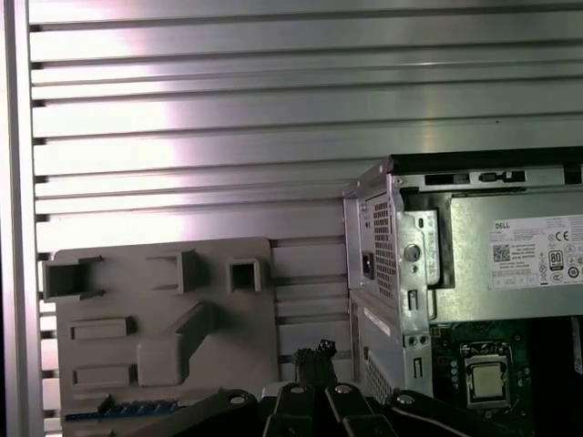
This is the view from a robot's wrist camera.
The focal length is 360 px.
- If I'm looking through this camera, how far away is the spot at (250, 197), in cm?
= 37.2
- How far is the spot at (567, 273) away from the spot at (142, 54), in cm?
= 41.5
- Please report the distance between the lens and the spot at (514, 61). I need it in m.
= 0.384
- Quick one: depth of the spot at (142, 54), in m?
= 0.374
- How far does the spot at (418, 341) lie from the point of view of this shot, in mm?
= 202
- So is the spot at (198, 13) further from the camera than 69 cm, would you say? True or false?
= False
